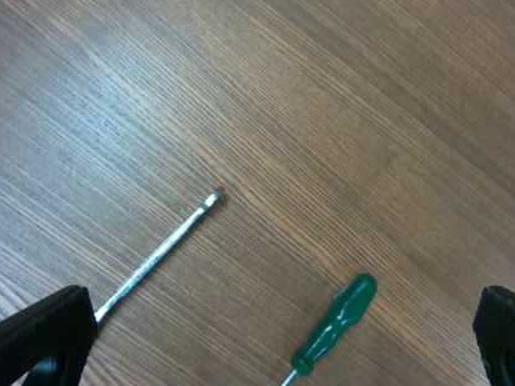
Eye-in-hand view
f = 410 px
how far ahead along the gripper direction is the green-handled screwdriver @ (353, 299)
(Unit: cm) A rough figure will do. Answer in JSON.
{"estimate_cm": 12}

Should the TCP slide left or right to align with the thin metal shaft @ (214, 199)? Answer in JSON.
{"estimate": "left"}

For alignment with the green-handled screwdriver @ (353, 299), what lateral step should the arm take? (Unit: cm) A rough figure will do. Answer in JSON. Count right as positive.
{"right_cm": 4}

